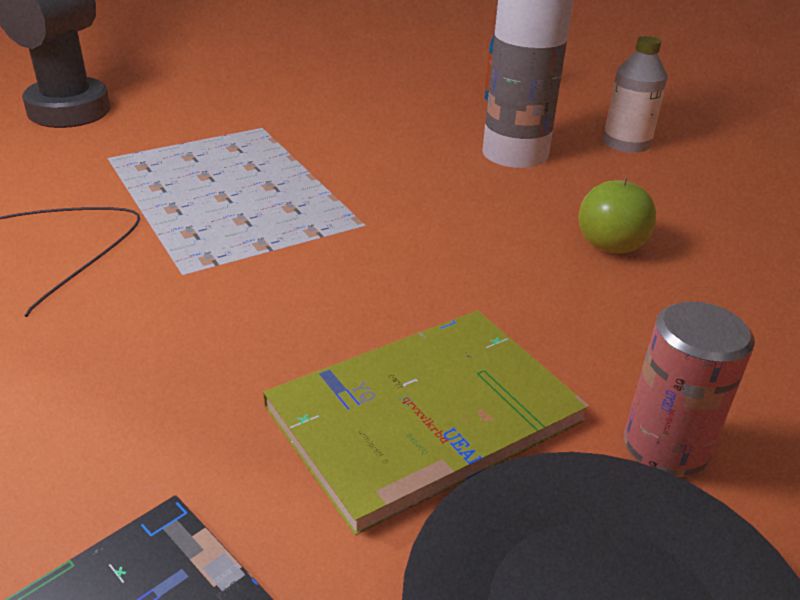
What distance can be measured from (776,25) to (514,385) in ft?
4.239

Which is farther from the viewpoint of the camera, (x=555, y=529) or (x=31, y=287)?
(x=31, y=287)

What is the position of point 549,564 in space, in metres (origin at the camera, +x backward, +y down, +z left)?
(-0.517, 0.176, -0.100)

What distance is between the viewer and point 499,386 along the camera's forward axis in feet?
2.092

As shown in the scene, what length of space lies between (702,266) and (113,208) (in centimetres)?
65.2

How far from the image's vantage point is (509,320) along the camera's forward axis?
73.8 cm

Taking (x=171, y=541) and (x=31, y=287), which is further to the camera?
(x=31, y=287)

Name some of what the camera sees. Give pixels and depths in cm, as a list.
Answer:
- bottle [636, 98]: 100.7 cm

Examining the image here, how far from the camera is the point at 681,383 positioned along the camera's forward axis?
0.534 m

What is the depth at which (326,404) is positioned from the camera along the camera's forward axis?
614 mm

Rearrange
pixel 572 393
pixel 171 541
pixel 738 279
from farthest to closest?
pixel 738 279
pixel 572 393
pixel 171 541

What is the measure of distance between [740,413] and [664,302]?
157 mm

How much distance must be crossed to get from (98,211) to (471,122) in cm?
52.6

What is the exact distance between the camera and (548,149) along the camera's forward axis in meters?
1.012

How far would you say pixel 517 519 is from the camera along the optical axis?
1.773 ft

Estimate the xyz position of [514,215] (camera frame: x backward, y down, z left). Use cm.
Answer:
(-90.1, -9.8, -13.3)

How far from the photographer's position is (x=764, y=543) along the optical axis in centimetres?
52.0

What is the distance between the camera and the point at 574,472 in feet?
1.867
